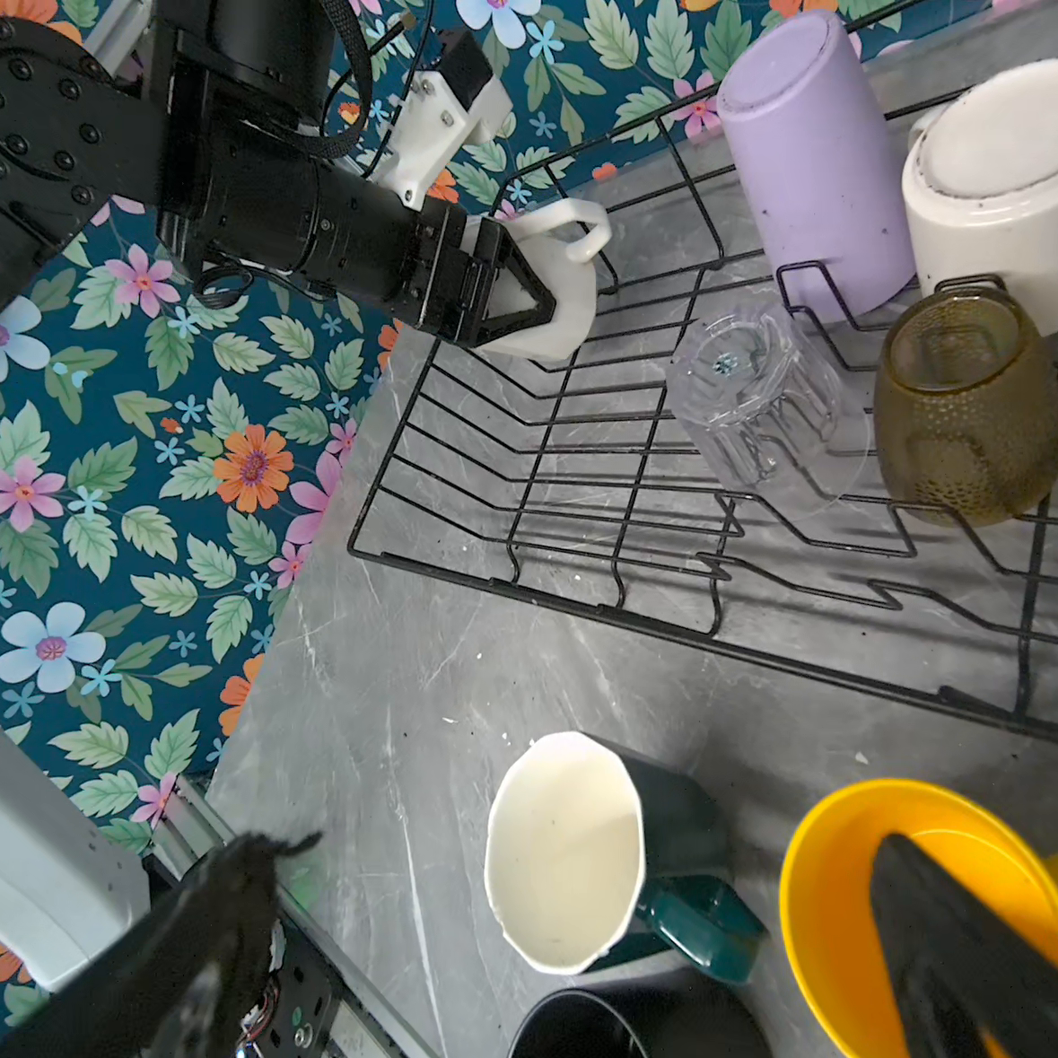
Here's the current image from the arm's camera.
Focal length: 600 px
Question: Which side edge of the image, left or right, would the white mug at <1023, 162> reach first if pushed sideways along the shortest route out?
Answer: right

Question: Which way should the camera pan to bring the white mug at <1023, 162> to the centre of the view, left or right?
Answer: right

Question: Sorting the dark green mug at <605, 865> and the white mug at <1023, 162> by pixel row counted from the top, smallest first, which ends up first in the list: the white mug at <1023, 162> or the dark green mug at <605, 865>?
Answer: the white mug

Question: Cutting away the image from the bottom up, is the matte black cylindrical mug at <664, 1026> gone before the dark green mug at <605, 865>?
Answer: yes

